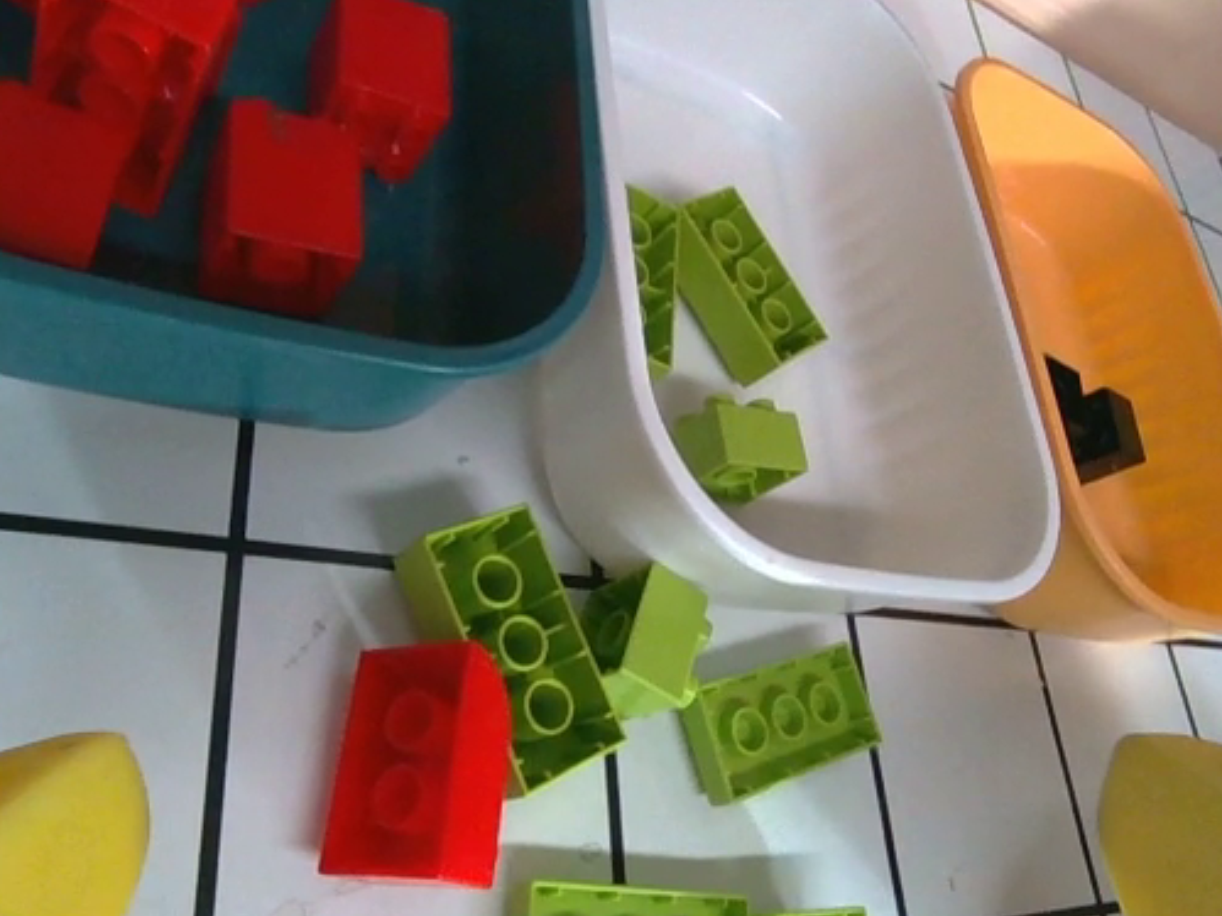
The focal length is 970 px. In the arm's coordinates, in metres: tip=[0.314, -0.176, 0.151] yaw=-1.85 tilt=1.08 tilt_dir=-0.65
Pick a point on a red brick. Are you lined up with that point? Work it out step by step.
Red brick: pixel (415, 767)
Going straight down, the gripper lands at: (227, 877)
Offset right in the picture ~ 0.027 m
Offset up in the picture ~ 0.020 m
Picture right, in the arm's axes = (cos(yaw), sin(yaw)) = (cos(-1.85), sin(-1.85)) = (-0.276, -0.961)
Picture up, in the arm's axes = (-sin(yaw), cos(yaw)) = (0.961, -0.276)
Move = offset right * picture right + offset up * picture up = 0.027 * (-0.276, -0.961) + 0.020 * (0.961, -0.276) = (0.012, -0.031) m
New position = tip + move = (0.314, -0.176) + (0.012, -0.031) = (0.326, -0.207) m
Distance to move = sqrt(0.012**2 + (-0.031)**2) = 0.033 m
Lined up (within 0.02 m)? 0.033 >= 0.02, so no
